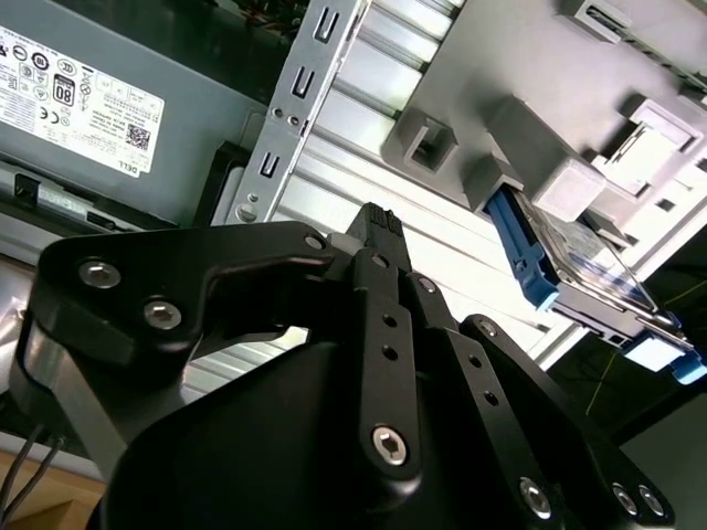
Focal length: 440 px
1. Compare the spot at (466, 347) with the disk located at (576, 263): which one is closer to the camera?
I'd say the spot at (466, 347).
2. How far does the camera sit from the spot at (187, 434)?
Approximately 6.0 cm.
3. Tell me the distance between the camera and the grey holder located at (530, 134).
Roughly 26.5 cm from the viewpoint.
4. For my depth test, please say which of the spot at (358, 169) and the spot at (251, 443) is the farther object.
The spot at (358, 169), by depth.
5. More than 70 cm between the camera and the spot at (435, 160)? Write 1 for yes and 0 for no.
0
